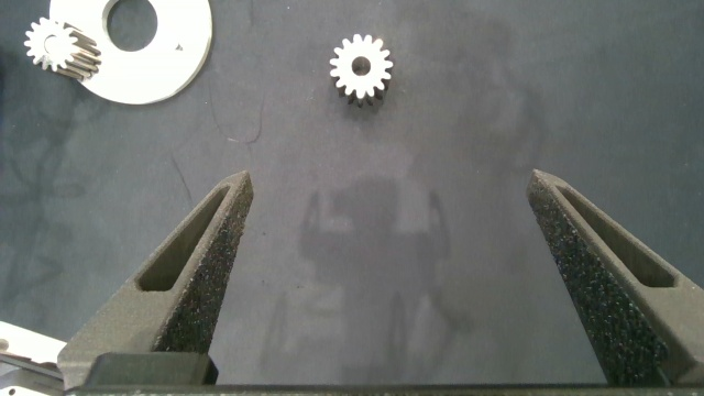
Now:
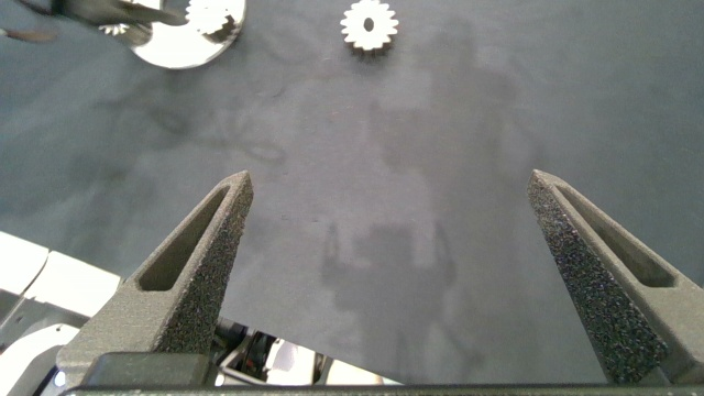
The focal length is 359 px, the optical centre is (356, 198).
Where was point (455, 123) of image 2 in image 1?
[459, 179]
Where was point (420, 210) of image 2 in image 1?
[417, 276]
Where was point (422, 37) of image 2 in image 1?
[423, 76]
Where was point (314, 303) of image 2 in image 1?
[301, 374]
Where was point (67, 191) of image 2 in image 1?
[5, 252]
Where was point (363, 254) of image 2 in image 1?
[354, 323]
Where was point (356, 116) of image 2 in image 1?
[346, 168]
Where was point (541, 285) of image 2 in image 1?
[544, 354]
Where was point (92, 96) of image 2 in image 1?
[26, 137]
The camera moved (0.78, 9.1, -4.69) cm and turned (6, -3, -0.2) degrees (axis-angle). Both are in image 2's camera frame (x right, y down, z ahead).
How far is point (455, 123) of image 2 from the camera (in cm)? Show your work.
Same point in image 1: (459, 179)
Lens distortion: small
Corrected for the turn = (459, 179) rotated by (-6, 3, 0.2) degrees = (480, 217)
Disparity in y = 217 - 123 = 94 px
Pixels from centre = 217 - 198 = 19 px
Depth = (focal length * move down - pixels from centre * move ahead) / disparity = (359 * 9.1 - 19 * (-4.69)) / 94 = (3266.9 - (-89.11)) / 94 = 3356.01 / 94 = 35.7 cm
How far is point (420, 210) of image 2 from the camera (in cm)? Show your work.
Same point in image 1: (417, 276)
Lens distortion: small
Corrected for the turn = (417, 276) rotated by (-6, 3, 0.2) degrees = (438, 318)
Disparity in y = 318 - 210 = 108 px
Pixels from centre = 318 - 198 = 120 px
Depth = (focal length * move down - pixels from centre * move ahead) / disparity = (359 * 9.1 - 120 * (-4.69)) / 108 = (3266.9 - (-562.8)) / 108 = 3829.7 / 108 = 35.5 cm
